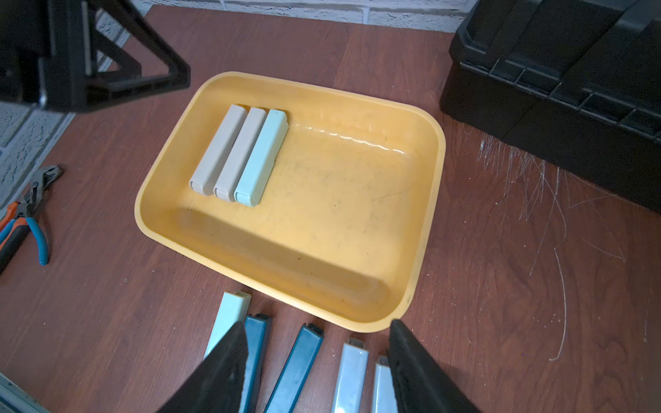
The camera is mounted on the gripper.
### Need the left-right offset of the shallow yellow plastic tub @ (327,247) wrt the fingertips. Tell me briefly.
6 mm to the right, roughly.

### How far forward of the tool tip is the shallow yellow plastic tub, along the tool axis? Tell me briefly.
About 193 mm.

